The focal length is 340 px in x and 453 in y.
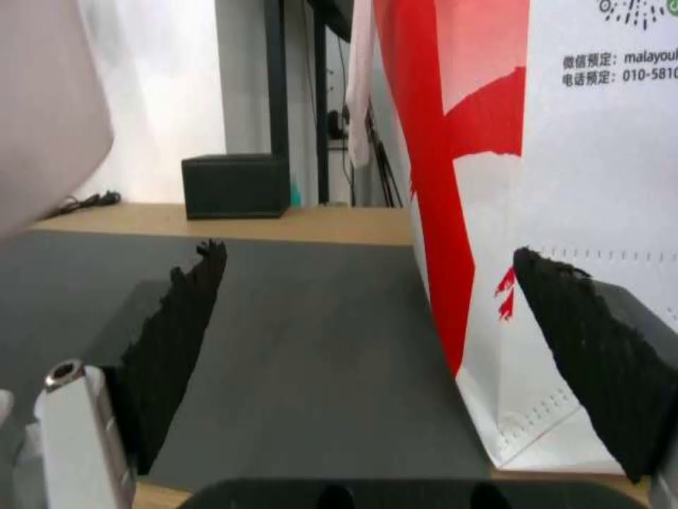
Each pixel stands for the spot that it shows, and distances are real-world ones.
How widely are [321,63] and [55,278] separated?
112.2 cm

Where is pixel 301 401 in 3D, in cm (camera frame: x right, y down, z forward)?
(-2.9, 9.0, 27.9)

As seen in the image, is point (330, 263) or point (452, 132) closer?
point (452, 132)

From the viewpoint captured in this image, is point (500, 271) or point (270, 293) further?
point (270, 293)

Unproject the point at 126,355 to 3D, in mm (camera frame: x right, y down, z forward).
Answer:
(-48, 17, 78)

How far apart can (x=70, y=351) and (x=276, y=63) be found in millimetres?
717

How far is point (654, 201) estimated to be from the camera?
17.4 cm

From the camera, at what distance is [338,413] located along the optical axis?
26.7cm

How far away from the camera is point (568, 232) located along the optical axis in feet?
0.598

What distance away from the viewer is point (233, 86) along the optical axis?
886 mm

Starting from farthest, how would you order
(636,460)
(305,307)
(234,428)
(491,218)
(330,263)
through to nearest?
1. (330,263)
2. (305,307)
3. (234,428)
4. (491,218)
5. (636,460)

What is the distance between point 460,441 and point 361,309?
18.3cm

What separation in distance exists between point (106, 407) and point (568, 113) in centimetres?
21.0

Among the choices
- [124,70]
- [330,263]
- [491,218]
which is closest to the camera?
[491,218]

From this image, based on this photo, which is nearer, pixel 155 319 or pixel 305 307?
pixel 155 319

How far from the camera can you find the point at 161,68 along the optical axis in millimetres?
849

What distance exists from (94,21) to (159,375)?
1.056m

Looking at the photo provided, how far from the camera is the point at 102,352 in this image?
0.079 metres

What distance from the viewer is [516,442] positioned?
210 mm

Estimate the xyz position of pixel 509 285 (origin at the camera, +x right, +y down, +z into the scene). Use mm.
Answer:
(97, 13, 193)

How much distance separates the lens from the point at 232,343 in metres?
0.352

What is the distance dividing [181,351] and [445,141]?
16.3 centimetres

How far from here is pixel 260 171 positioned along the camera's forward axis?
2.318 ft
